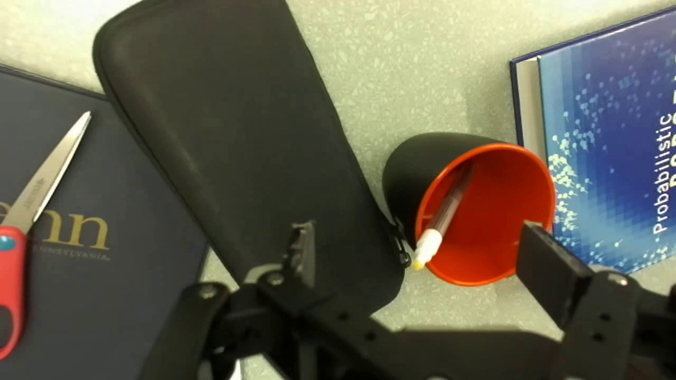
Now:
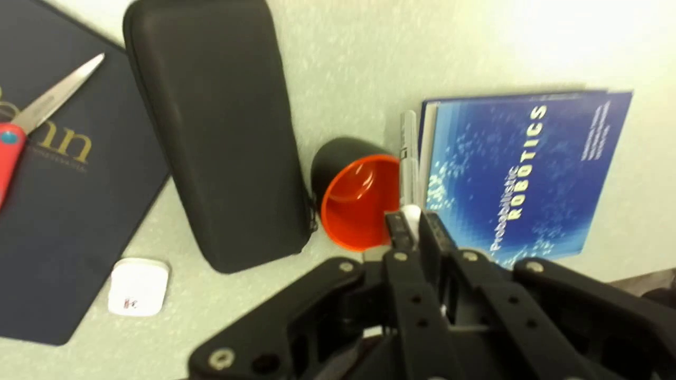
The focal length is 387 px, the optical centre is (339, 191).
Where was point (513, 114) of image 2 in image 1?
[650, 41]
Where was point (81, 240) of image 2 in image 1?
[127, 342]
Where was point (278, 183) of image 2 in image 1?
[346, 220]
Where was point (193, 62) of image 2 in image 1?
[192, 85]
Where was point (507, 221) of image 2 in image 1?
[670, 190]
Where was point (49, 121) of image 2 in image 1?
[49, 210]
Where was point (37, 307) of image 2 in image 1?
out of view
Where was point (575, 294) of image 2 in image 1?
on the gripper
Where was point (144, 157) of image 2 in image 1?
[174, 225]
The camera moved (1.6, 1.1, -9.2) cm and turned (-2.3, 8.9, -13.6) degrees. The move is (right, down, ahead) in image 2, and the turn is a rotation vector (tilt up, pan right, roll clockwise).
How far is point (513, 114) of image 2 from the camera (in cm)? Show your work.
Same point in image 1: (650, 41)
Lens distortion: small
Corrected for the turn = (650, 41) rotated by (2.3, -8.9, 13.6) degrees = (589, 104)
Disparity in x = 589 - 513 = 76 px
Pixels from centre = 589 - 339 = 250 px
Depth = (focal length × move right - pixels from centre × move ahead) / disparity = (387 × 1.6 - 250 × (-9.2)) / 76 = (619.2 - (-2300)) / 76 = 2919.2 / 76 = 38.4 cm
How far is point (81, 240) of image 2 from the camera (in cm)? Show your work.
Same point in image 1: (127, 342)
Lens distortion: small
Corrected for the turn = (127, 342) rotated by (2.3, -8.9, 13.6) degrees = (12, 274)
Disparity in x = 12 - 81 = -69 px
Pixels from centre = 12 - 339 = -327 px
Depth = (focal length × move right - pixels from centre × move ahead) / disparity = (387 × 1.6 - (-327) × (-9.2)) / (-69) = (619.2 - 3008.4) / (-69) = -2389.2 / (-69) = 34.6 cm
